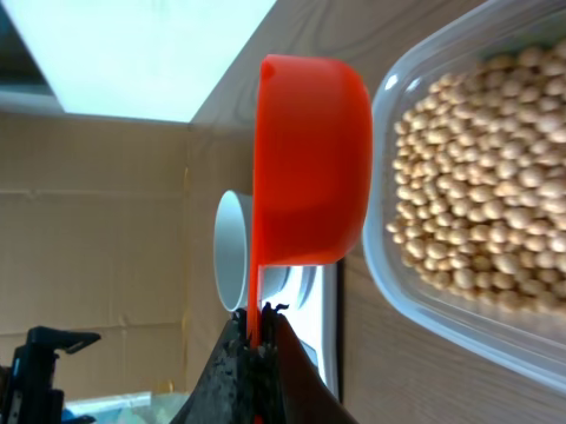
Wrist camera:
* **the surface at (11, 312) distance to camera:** 95.7 centimeters
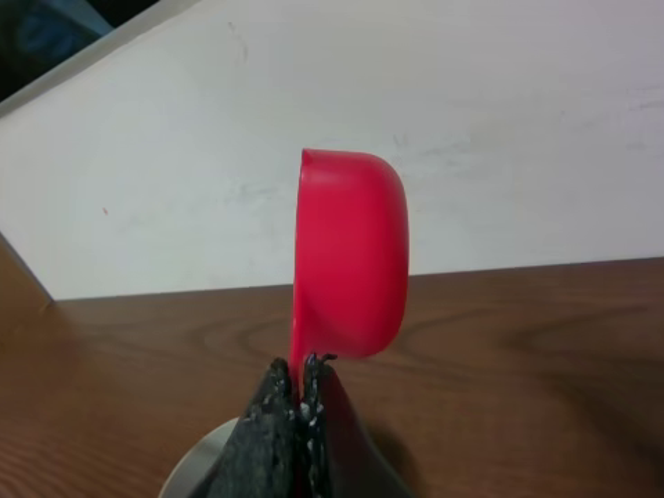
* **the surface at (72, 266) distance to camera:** 83.6 centimeters
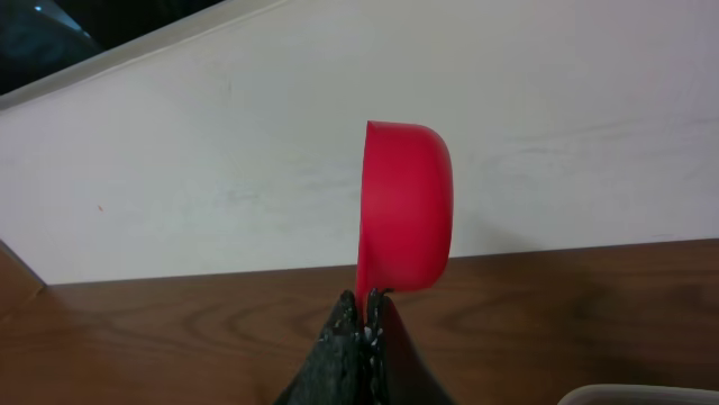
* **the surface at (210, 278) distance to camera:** 65.4 centimeters
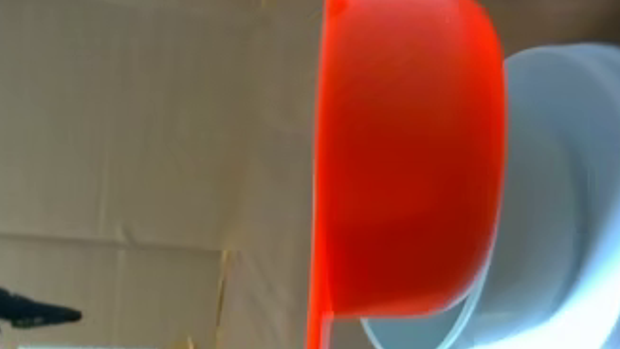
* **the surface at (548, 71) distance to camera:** 24.6 centimeters
